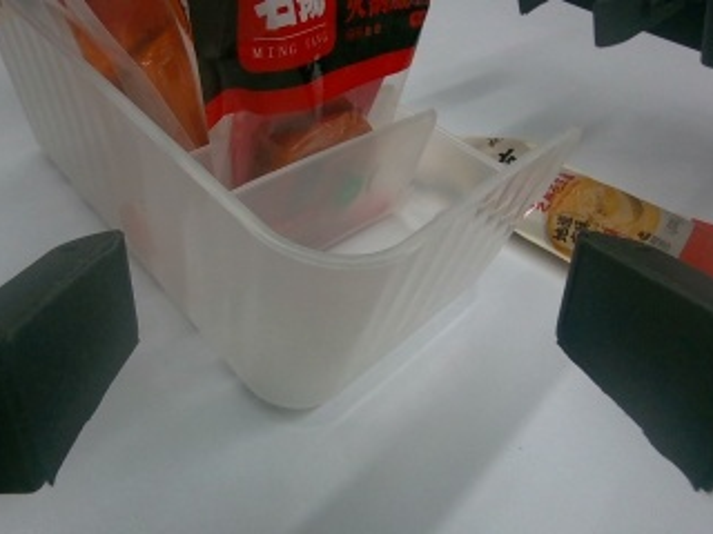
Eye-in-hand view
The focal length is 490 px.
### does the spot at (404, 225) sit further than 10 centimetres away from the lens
yes

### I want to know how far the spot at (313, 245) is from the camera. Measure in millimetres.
216 millimetres

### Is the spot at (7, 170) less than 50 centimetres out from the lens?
yes

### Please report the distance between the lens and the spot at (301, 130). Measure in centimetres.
17.0 centimetres

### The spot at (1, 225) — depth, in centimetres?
20.6 centimetres

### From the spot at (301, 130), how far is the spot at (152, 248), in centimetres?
6.9 centimetres

